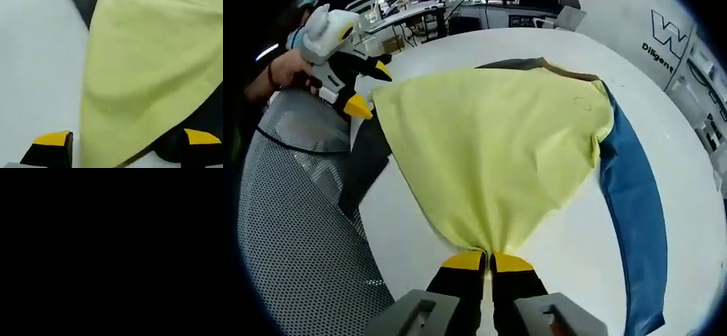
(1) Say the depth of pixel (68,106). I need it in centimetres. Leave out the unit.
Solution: 16.1
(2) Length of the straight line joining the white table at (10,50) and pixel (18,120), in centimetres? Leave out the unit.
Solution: 12.2
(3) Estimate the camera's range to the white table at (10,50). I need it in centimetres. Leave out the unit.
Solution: 21.3
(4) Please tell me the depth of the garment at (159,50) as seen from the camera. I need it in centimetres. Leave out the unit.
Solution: 16.9
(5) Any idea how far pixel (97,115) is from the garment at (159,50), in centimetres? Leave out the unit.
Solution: 10.0
